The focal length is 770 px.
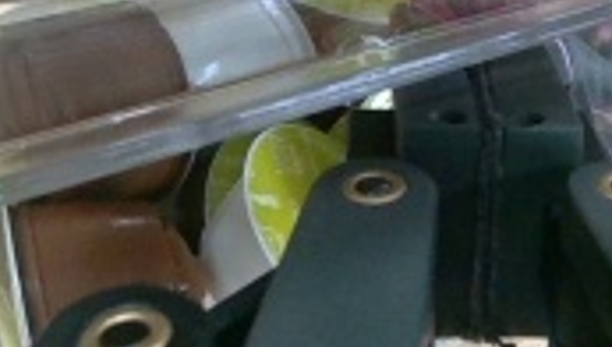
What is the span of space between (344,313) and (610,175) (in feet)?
0.109

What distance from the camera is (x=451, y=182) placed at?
88 mm

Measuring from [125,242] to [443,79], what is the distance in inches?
3.44

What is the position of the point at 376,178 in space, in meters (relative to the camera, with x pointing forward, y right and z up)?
(0.081, 0.008, 0.000)

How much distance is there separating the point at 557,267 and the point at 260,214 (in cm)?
8.9

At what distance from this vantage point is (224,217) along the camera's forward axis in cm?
17.6

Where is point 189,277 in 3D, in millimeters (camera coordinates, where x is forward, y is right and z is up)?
(164, -23, -21)

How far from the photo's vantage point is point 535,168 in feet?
0.279

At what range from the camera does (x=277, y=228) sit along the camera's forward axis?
0.164 meters

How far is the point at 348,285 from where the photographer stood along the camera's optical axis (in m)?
0.066

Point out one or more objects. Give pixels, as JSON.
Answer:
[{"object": "clear lid", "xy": [366, 26]}]

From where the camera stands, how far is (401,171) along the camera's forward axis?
0.266ft

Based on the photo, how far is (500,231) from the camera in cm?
8.8

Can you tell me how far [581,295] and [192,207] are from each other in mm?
125

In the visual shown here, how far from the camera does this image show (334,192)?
0.259ft
